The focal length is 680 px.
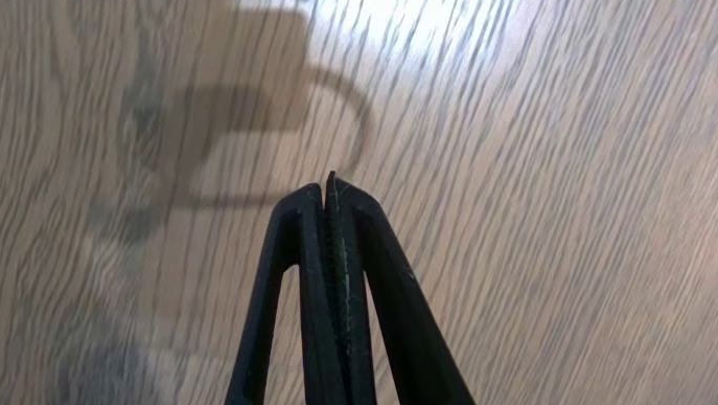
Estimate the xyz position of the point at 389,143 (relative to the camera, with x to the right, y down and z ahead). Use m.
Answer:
(0.014, -0.030, 0.349)

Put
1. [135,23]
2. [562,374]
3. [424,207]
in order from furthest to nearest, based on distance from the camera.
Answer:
1. [562,374]
2. [424,207]
3. [135,23]

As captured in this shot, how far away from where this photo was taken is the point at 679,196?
1.256 ft

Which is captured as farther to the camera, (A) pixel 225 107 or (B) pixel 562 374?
(B) pixel 562 374

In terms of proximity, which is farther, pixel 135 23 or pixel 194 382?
pixel 194 382

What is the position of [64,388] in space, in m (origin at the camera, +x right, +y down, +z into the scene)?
(-0.176, 0.110, 0.373)

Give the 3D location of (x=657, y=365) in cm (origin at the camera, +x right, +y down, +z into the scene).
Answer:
(17.6, 9.7, 41.9)

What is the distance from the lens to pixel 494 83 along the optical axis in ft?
1.135

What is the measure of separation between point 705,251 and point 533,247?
0.098m

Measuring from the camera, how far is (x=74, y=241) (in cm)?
34.3

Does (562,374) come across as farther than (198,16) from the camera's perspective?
Yes

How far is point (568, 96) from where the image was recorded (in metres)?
0.354

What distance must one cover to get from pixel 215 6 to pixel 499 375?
26.4 cm

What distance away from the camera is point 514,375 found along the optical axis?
0.409m

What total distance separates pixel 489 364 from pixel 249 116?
0.669ft

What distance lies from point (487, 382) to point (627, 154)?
152 mm

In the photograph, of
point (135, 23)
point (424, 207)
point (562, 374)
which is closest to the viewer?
point (135, 23)

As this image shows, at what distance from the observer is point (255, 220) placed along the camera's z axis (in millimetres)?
353

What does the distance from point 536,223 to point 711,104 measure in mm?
104

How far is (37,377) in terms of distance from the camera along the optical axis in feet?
1.207

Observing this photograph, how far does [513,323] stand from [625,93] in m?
0.138

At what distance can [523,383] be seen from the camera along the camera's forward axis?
16.23 inches

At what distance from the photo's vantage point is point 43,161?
0.326 meters
